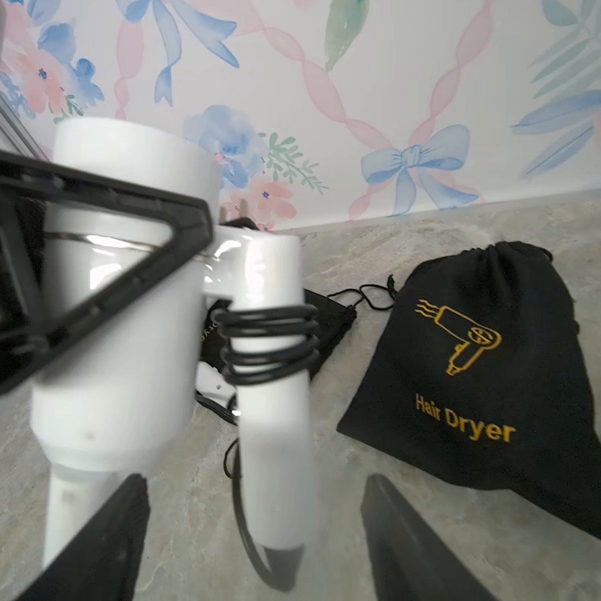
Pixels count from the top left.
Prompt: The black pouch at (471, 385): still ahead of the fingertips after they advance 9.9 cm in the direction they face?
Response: yes

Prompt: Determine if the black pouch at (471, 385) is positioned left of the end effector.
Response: no

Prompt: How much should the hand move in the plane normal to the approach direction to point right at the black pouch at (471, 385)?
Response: right by 17.9 cm, then down by 10.0 cm

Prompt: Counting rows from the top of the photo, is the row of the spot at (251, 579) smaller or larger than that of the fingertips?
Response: larger

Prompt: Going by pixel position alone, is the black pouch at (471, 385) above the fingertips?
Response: yes

